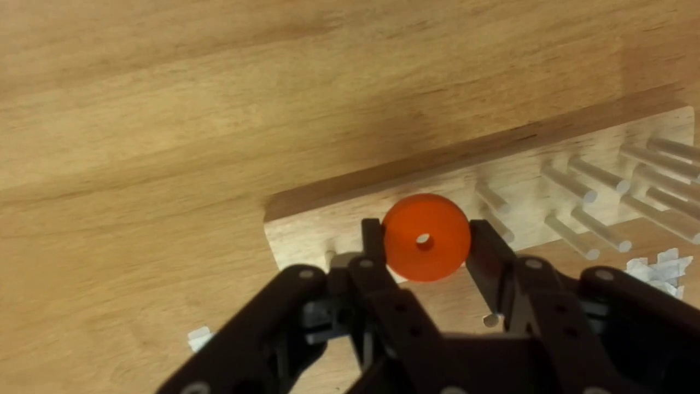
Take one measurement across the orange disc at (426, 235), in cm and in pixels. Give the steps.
Physical size ≈ 3.5 cm
Opposite edges: (424, 193), (429, 281)
Apparent size = √((429 − 424)² + (281 − 193)²) = 88 px
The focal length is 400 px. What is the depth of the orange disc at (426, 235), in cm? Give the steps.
Depth = focal length × physical size / apparent size = 400 × 3.5 / 88 = 15.9 cm
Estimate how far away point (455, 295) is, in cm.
23.0
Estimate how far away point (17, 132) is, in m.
0.177
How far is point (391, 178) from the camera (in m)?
0.201
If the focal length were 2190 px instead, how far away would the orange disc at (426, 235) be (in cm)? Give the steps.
Depth = focal length × physical size / apparent size = 2190 × 3.5 / 88 = 87.1 cm
